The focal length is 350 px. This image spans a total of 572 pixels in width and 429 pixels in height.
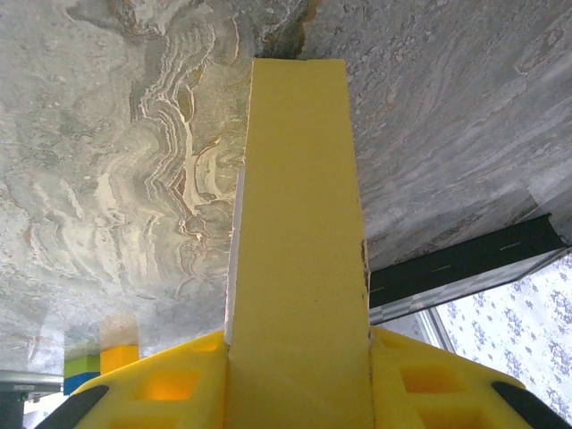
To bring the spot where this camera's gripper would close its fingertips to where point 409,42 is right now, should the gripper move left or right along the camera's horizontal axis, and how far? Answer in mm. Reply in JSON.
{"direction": "right", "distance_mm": 42}

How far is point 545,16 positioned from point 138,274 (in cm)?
26.6

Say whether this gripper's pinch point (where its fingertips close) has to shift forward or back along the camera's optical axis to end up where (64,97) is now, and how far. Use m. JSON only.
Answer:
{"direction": "forward", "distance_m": 0.018}

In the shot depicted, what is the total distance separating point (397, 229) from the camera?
0.308m

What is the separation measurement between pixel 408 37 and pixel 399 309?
0.422 metres

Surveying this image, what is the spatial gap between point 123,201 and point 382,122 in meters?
0.130

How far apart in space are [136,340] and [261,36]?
41.7cm

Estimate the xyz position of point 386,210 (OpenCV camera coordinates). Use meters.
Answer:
(0.072, -0.003, 0.264)

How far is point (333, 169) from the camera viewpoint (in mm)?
93

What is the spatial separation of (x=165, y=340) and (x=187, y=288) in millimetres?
204

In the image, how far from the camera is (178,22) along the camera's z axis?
9.9cm

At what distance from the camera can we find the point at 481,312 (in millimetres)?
679

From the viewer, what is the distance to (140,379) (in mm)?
65

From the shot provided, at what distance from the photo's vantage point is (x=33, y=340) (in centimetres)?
32.1

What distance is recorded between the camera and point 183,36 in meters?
0.103

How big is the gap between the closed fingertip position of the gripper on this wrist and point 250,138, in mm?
57

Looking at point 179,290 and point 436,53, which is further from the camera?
point 179,290

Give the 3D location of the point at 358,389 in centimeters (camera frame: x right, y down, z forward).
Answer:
(1.2, 3.0, 6.1)

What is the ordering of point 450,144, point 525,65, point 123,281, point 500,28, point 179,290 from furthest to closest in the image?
point 179,290 → point 123,281 → point 450,144 → point 525,65 → point 500,28

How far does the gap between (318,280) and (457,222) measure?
0.301 m

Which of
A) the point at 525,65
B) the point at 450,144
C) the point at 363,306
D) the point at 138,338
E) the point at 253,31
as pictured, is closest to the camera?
the point at 363,306

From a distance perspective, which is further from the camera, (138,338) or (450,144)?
(138,338)

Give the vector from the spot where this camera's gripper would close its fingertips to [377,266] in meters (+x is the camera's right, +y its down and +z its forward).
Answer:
(0.100, 0.025, 0.316)

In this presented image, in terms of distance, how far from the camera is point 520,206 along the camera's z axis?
1.140 feet

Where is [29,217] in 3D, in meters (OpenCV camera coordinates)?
(-0.120, 0.001, 0.160)

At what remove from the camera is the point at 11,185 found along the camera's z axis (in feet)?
0.455
